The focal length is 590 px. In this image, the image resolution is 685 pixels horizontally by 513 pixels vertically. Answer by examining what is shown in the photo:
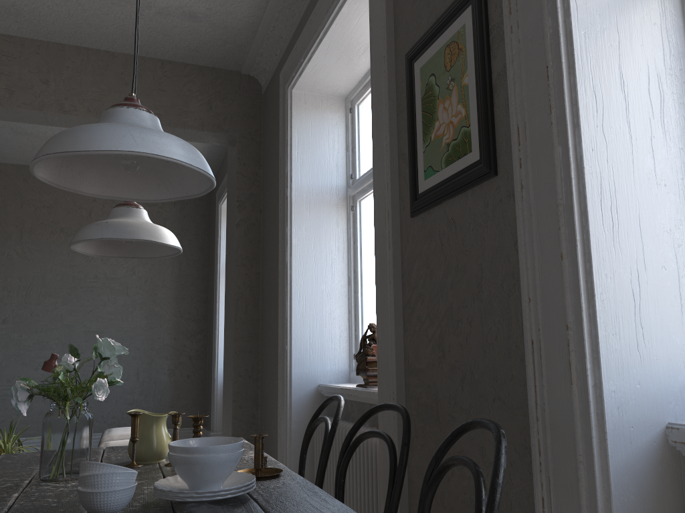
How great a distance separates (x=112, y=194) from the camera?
1.46 m

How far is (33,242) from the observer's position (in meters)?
6.65

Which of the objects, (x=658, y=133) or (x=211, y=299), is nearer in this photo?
(x=658, y=133)

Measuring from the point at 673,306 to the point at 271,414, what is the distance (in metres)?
3.08

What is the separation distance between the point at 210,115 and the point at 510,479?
3.78m

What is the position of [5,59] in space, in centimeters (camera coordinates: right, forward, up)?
(-248, 405, 135)

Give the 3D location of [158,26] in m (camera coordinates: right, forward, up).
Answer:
(-1.42, 4.02, 1.56)

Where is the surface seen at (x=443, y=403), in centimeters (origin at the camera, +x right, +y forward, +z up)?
(23, 183, -46)

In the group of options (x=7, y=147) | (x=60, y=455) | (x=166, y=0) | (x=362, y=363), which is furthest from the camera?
(x=7, y=147)

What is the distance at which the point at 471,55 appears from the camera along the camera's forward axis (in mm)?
1749

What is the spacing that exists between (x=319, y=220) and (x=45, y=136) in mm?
3775

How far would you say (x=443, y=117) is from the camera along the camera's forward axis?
6.23ft

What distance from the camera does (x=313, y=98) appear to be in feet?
12.7

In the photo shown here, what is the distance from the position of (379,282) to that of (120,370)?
3.13 ft

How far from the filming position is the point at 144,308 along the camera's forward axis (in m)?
6.97

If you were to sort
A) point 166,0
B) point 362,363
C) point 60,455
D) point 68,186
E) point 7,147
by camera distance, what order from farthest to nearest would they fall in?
point 7,147 → point 166,0 → point 362,363 → point 60,455 → point 68,186

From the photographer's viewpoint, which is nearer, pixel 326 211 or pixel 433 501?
pixel 433 501

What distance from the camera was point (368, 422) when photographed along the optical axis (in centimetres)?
295

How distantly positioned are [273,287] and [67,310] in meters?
3.80

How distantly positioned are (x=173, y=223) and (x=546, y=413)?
658 centimetres

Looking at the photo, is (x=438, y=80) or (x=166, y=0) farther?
(x=166, y=0)

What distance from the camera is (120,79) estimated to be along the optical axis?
4315 millimetres

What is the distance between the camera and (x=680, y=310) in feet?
4.40
